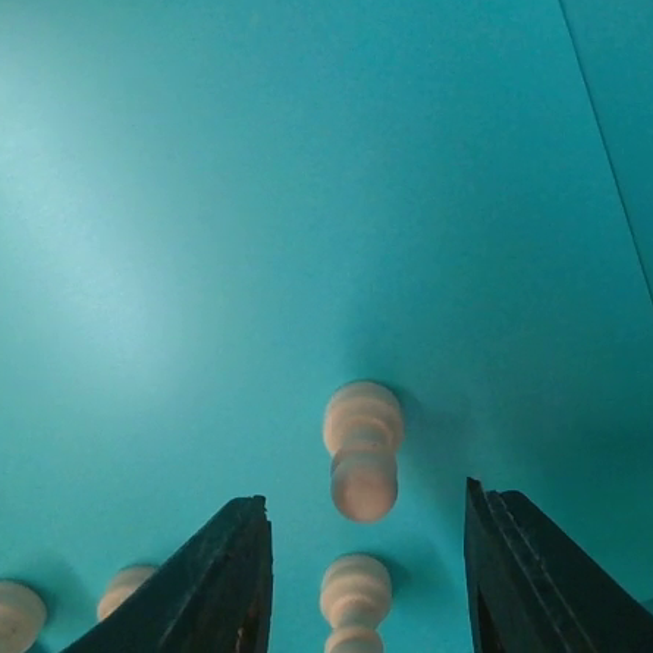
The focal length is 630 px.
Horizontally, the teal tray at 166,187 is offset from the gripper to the left.
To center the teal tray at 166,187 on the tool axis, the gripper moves 39 mm to the left and 43 mm up.
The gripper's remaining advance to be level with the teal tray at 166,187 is 37 mm.
